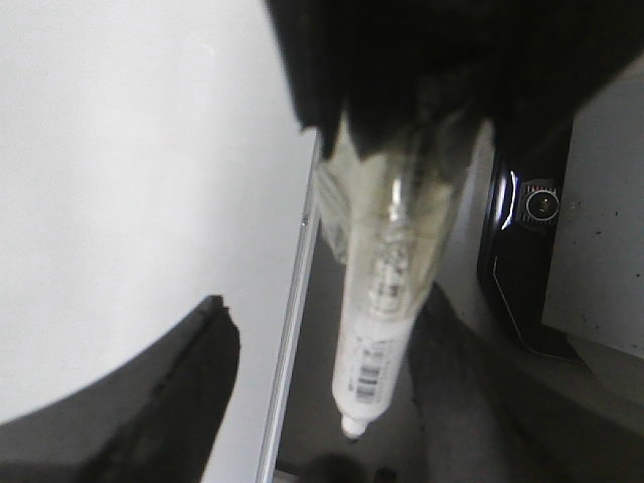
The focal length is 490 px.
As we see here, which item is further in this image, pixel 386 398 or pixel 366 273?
pixel 386 398

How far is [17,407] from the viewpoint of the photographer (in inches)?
10.16

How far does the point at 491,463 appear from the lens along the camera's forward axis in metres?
0.071

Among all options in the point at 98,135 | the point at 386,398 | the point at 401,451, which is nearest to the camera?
the point at 386,398

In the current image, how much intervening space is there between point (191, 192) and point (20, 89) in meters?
0.105

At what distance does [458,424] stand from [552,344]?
0.876 meters

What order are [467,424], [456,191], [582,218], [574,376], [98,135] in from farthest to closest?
[574,376], [582,218], [98,135], [467,424], [456,191]

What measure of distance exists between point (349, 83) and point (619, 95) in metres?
0.747

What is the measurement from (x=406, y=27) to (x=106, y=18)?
0.253m

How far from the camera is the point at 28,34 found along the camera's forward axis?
0.231 metres

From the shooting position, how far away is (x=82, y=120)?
0.254m

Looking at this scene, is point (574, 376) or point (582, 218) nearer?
point (582, 218)

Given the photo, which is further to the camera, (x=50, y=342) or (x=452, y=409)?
(x=50, y=342)

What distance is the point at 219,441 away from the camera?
0.359 m

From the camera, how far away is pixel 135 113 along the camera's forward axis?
27.2cm

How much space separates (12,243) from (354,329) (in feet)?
0.740

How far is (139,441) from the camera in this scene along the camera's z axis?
0.223 ft

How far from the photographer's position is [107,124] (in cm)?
26.3

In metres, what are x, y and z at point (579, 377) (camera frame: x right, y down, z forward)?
(0.482, 0.298, 0.936)

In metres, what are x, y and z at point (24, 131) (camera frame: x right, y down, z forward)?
(-0.142, -0.042, 0.237)

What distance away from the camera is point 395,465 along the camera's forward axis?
1089 millimetres

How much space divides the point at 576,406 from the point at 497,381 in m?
0.011

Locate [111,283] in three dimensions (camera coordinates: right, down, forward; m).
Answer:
(-0.120, 0.036, 0.281)
